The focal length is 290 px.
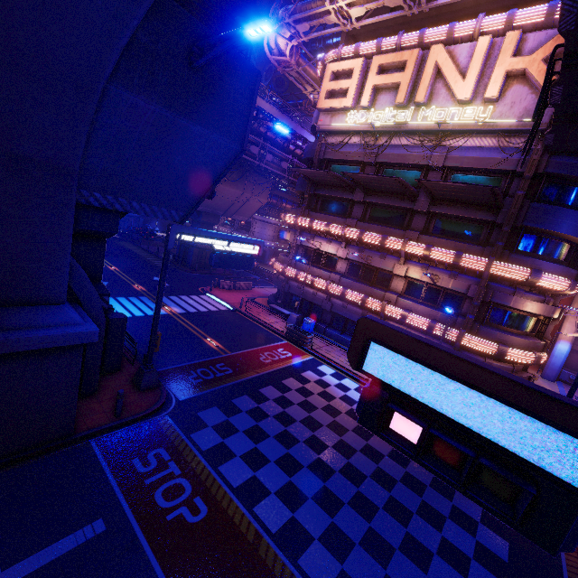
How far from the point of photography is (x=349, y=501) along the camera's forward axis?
10023 millimetres

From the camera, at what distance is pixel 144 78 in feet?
26.1

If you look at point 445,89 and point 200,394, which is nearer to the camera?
point 200,394

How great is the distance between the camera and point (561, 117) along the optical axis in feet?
40.8

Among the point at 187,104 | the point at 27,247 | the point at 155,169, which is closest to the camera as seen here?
the point at 27,247

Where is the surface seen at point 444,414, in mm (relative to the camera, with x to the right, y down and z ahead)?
(2097, 1696, 3891)

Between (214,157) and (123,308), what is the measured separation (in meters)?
14.8

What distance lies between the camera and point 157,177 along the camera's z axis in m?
10.8

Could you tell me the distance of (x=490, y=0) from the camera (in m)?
19.2

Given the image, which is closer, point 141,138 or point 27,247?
point 27,247

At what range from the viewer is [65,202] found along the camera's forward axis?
7801mm

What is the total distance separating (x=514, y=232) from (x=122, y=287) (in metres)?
29.0

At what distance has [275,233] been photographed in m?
56.9

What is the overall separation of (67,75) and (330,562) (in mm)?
13629

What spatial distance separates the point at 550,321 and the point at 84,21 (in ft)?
81.2

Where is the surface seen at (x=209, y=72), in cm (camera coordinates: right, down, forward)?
(-253, -686, 916)

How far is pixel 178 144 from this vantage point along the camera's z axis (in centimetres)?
980

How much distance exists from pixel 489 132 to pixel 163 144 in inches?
728

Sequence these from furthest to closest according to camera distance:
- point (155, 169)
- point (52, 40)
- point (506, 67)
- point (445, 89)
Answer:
point (445, 89) → point (506, 67) → point (155, 169) → point (52, 40)

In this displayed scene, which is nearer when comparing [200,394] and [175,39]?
[175,39]

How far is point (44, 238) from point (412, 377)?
9404mm

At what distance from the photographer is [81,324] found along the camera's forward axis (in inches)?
340

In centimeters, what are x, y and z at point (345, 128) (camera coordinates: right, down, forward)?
(447, -1269, 2288)
